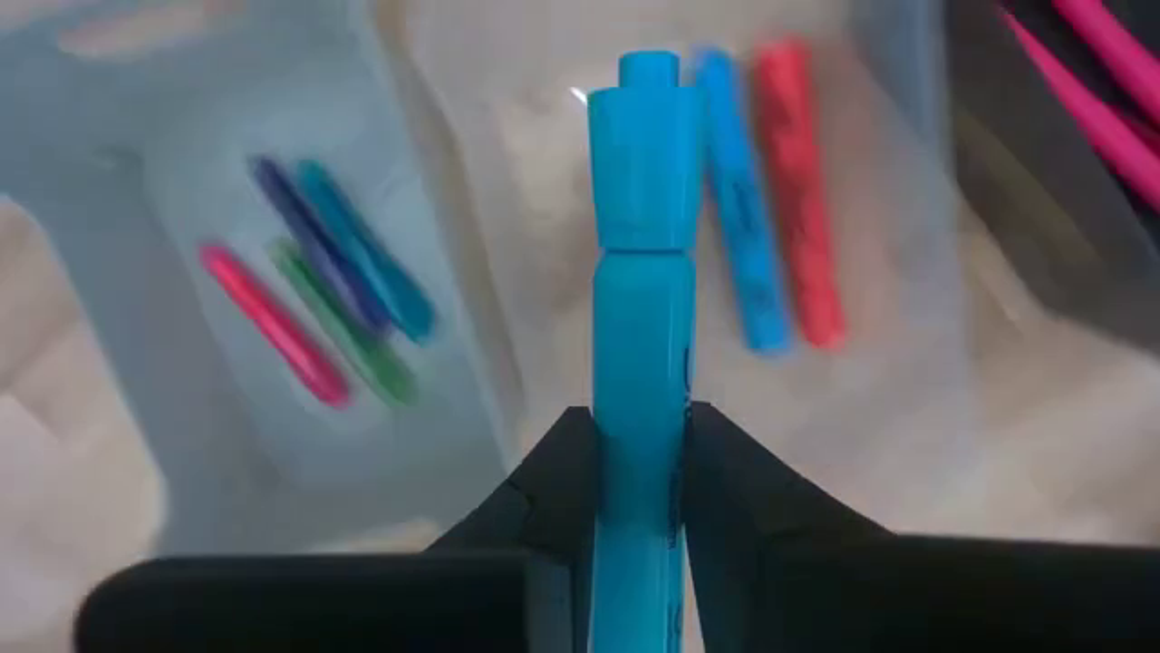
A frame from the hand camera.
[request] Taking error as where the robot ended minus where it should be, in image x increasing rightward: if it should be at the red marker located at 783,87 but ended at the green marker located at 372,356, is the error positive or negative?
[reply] negative
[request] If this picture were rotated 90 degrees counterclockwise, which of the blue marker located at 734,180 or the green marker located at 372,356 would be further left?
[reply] the blue marker
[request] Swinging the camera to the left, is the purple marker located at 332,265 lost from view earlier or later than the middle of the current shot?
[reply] later
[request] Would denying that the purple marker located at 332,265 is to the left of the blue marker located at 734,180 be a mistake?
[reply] yes
